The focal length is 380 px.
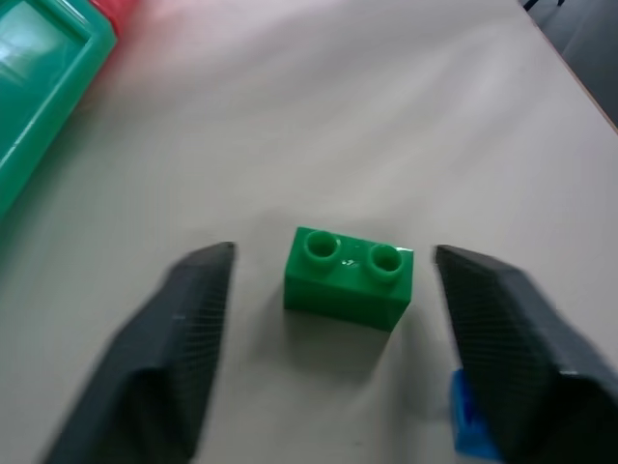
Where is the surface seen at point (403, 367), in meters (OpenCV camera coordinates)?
(0.026, 0.037, 0.103)

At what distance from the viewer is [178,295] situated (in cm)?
7.2

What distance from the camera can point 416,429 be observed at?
9.4 cm

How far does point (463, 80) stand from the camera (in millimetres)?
184

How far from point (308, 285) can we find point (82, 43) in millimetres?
121

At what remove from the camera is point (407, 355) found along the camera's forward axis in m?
0.105

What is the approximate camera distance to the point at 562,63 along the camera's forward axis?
198mm

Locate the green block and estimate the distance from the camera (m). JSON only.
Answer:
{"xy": [348, 276], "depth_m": 0.096}

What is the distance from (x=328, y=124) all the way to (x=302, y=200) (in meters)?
0.045

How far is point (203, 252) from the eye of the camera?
10.0 cm

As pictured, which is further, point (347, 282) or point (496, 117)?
point (496, 117)

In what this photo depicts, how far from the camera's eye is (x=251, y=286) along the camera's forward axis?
114 millimetres

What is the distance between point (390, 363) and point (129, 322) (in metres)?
0.068

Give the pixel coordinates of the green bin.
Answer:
[39, 87]

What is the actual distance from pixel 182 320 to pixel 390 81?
0.514ft

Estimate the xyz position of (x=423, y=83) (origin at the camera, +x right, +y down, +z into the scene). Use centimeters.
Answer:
(5.5, -7.2, 18.1)

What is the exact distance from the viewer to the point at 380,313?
10.0 centimetres

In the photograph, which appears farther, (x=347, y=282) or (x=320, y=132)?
(x=320, y=132)
